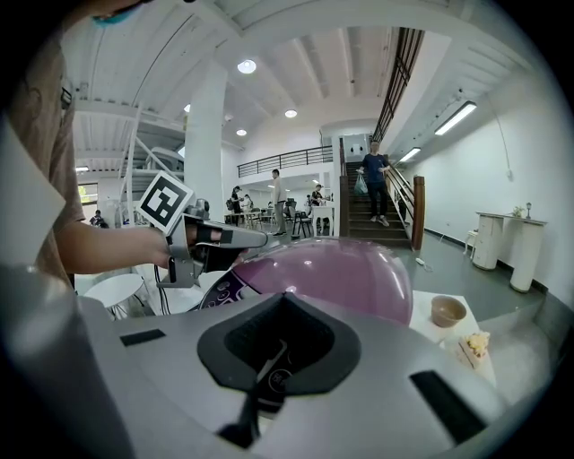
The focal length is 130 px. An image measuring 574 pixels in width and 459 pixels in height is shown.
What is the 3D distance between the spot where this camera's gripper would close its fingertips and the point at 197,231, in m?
0.14

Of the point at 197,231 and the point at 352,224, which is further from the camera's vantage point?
the point at 352,224

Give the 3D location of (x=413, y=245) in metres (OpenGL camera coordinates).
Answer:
(2.263, -0.317, -1.900)

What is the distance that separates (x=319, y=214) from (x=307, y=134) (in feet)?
19.43

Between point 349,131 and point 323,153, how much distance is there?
6.294 ft

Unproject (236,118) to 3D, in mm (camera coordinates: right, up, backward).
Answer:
(-2684, 5805, -5830)

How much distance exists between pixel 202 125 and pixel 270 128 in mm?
7505

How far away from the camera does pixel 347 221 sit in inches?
94.03

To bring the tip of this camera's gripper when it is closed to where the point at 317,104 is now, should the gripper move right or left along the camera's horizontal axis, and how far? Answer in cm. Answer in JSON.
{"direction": "right", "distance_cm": 158.5}

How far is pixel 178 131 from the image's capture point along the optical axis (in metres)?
0.94

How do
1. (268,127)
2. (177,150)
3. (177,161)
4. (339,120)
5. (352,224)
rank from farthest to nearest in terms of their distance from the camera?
1. (268,127)
2. (339,120)
3. (352,224)
4. (177,150)
5. (177,161)

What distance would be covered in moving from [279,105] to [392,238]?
7.62 m

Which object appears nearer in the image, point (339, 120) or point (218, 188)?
point (218, 188)

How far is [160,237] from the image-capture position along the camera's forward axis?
0.499 feet

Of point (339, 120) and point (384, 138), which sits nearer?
point (384, 138)

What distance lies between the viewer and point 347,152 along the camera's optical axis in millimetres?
6844

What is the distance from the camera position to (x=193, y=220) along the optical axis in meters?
0.16

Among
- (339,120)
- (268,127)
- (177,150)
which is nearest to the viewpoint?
(177,150)

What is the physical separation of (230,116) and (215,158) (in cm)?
696.6

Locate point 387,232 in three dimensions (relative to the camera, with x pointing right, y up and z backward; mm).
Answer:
(2057, -104, -2383)

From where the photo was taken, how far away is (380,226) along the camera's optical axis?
101.32 inches

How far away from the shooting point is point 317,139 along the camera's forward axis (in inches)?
245.04

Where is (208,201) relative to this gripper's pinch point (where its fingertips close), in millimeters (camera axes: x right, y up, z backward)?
(-647, 273, -925)

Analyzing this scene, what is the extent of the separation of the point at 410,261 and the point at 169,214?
2.49m

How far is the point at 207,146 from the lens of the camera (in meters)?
0.96

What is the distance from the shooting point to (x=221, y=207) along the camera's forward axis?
1.13 m
